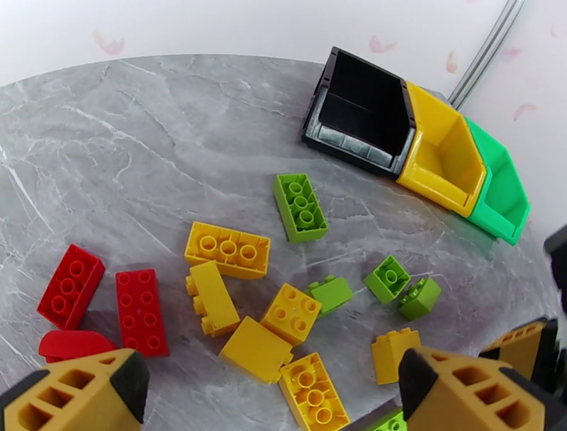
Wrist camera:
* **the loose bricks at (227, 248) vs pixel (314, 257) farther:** Pixel (314, 257).
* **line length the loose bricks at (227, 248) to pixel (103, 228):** 11.5 centimetres.
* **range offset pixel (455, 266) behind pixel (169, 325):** 10.7 centimetres.
